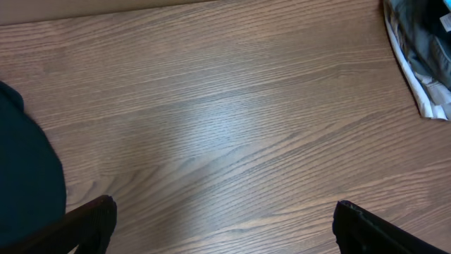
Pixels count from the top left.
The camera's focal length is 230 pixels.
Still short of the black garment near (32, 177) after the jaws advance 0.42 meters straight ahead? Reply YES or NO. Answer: NO
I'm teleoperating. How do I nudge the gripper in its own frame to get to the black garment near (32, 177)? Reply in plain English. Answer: In the gripper's frame, the offset from the fingertips to the black garment near (32, 177) is 0.269 meters left, 0.128 meters down and 0.180 meters forward.
